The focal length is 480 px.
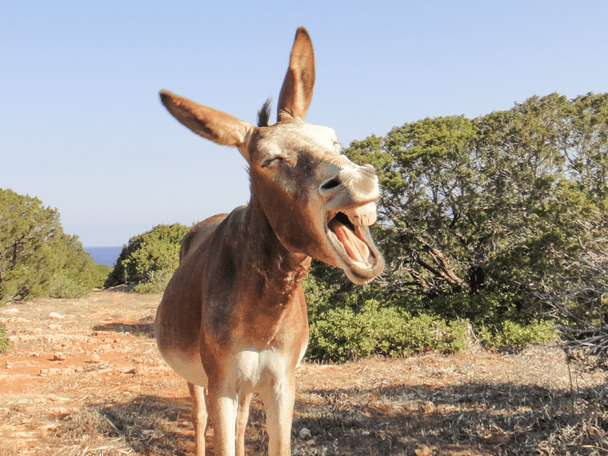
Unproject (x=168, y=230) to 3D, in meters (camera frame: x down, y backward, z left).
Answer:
(0.13, -26.12, 7.53)

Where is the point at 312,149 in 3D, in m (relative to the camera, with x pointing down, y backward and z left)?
(-0.36, -2.16, -0.04)

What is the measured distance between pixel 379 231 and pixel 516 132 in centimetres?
369

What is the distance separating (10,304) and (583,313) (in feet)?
56.6

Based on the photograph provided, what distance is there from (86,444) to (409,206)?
749 cm

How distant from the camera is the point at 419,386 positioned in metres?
6.96

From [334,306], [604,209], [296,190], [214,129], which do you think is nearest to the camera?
[296,190]

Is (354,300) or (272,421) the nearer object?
(272,421)

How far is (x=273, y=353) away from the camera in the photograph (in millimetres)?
2699

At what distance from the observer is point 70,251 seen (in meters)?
23.7

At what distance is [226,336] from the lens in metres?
2.57

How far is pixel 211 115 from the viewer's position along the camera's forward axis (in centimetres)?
244

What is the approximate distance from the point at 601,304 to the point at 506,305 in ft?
18.0

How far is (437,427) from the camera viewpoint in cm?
520

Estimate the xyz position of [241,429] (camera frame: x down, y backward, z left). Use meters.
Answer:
(1.67, -3.93, 0.52)

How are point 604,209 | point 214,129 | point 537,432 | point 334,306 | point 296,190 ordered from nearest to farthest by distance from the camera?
point 296,190, point 214,129, point 537,432, point 604,209, point 334,306

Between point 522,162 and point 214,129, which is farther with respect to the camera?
point 522,162

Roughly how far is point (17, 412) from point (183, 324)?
3.75m

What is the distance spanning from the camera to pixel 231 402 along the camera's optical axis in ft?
8.73

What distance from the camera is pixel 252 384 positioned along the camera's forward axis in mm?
2689

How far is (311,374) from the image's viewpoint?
8.08 metres

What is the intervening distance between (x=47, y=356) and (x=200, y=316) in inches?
312
